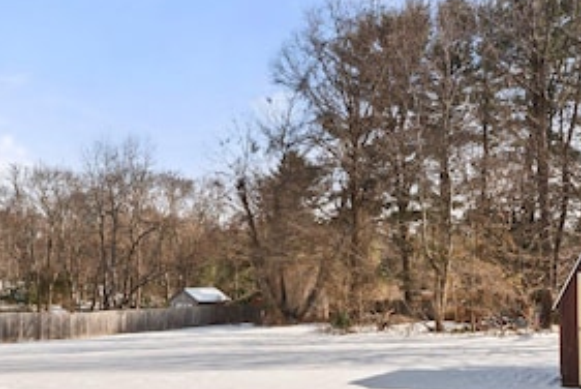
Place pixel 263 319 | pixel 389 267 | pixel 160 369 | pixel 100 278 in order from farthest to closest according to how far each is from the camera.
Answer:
pixel 100 278, pixel 263 319, pixel 389 267, pixel 160 369

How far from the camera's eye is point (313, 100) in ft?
97.6

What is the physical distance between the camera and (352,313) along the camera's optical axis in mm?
24958

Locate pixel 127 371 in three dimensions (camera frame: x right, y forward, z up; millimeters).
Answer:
(-3223, 12617, -3511)

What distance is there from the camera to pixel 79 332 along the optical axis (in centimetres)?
2669

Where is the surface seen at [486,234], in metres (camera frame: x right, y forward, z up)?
(6.20, 23.65, -1.44)

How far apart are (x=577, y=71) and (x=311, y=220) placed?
10.6m

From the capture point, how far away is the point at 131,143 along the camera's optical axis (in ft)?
131

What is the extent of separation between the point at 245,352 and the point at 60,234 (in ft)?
79.8

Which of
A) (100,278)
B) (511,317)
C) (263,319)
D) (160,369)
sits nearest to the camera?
(160,369)

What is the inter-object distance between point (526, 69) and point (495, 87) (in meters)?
1.31

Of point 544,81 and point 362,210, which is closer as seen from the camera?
point 544,81

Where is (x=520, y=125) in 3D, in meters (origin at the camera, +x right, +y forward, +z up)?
(7.25, 24.38, 2.13)

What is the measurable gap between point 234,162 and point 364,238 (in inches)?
352

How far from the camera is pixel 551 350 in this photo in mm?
16225

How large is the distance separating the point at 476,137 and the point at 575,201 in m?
4.67

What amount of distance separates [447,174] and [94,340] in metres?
13.7

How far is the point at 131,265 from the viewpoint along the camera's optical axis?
1542 inches

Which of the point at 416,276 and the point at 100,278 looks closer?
the point at 416,276

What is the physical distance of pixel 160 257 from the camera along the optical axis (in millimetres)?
39913

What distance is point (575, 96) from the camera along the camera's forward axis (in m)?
23.1

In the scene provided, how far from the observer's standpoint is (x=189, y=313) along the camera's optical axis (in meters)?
32.0

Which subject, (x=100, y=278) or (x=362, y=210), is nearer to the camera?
(x=362, y=210)
